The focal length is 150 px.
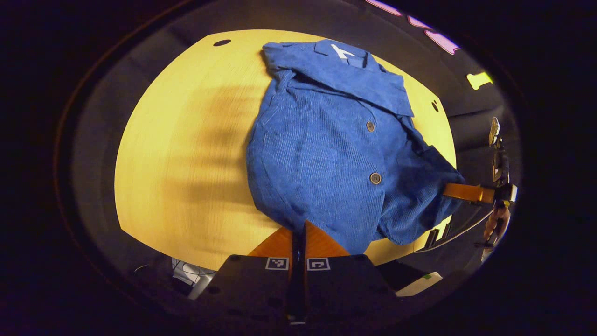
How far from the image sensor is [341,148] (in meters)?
0.236

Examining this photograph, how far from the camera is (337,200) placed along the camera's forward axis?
0.226 meters

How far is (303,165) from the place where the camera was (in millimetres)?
224

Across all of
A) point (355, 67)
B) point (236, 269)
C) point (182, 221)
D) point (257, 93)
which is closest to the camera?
point (236, 269)

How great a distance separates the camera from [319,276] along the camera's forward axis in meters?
0.060

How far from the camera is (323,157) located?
0.747 ft

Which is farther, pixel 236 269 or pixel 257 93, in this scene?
pixel 257 93

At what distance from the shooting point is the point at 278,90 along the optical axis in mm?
217

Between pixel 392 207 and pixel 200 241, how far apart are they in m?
0.339

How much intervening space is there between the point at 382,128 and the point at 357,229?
0.229m

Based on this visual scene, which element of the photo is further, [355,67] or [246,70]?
[355,67]

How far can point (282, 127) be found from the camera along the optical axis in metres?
0.225

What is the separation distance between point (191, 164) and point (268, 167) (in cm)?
13.0

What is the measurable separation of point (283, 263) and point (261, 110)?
237 mm

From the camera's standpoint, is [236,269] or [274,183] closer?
[236,269]

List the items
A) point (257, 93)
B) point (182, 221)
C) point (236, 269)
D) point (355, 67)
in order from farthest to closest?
point (355, 67)
point (257, 93)
point (182, 221)
point (236, 269)

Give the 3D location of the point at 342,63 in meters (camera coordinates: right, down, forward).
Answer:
(0.114, -0.318, 0.277)

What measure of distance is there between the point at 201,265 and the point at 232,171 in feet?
0.676

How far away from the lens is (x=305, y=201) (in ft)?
0.706

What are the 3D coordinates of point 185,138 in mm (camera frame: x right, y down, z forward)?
(-194, -64, 197)

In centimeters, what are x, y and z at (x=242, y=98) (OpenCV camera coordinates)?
(-10.1, -15.0, 22.6)

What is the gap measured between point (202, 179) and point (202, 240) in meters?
0.113

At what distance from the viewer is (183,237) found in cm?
17.3
